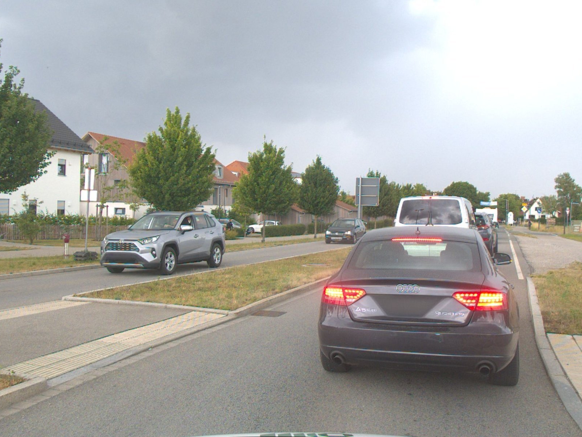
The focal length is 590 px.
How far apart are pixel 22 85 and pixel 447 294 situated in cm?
1857

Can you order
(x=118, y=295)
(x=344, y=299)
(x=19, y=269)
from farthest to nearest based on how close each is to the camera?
(x=19, y=269) → (x=118, y=295) → (x=344, y=299)

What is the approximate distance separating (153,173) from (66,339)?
885 inches

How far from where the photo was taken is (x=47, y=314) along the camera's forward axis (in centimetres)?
888

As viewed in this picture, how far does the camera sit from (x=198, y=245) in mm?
16751

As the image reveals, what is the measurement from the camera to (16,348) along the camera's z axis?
6587mm

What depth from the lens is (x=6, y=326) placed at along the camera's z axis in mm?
7803

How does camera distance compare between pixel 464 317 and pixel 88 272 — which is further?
pixel 88 272

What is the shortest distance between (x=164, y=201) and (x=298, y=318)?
70.2 ft

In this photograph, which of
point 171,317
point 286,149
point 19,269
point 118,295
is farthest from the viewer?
point 286,149

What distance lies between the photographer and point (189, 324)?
831 cm

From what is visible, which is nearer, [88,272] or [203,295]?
[203,295]

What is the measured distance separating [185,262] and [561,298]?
9.73 m

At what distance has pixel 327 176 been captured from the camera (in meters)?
52.2

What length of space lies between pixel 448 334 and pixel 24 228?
31174mm

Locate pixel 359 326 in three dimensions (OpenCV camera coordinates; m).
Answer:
(0.58, 0.88, 5.05)

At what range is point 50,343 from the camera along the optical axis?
6845 millimetres

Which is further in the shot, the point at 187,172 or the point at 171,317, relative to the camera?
the point at 187,172

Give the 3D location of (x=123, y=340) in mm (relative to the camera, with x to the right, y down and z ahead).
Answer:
(-2050, 1424, 7163)

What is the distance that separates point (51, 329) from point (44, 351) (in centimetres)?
130

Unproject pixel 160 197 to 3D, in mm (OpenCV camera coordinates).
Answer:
(-6541, -1020, 29269)

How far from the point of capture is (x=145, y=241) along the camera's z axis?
49.0 feet

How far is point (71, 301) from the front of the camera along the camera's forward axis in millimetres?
10233
